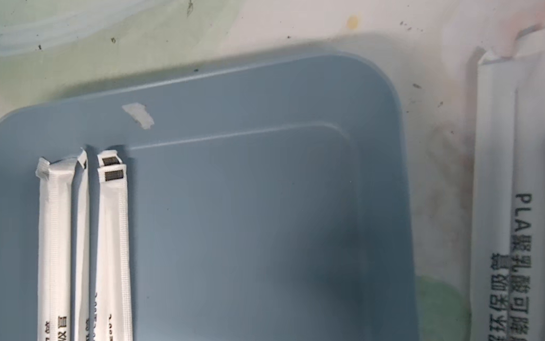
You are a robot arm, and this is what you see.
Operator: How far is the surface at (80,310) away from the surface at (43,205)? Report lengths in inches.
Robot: 2.4 inches
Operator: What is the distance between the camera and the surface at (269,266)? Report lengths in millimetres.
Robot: 171 millimetres
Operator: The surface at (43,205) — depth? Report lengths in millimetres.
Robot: 180 millimetres
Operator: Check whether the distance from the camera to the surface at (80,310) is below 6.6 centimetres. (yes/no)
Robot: no
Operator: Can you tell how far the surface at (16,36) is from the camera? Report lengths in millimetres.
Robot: 215 millimetres
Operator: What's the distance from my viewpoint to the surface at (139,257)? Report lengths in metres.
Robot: 0.172 metres
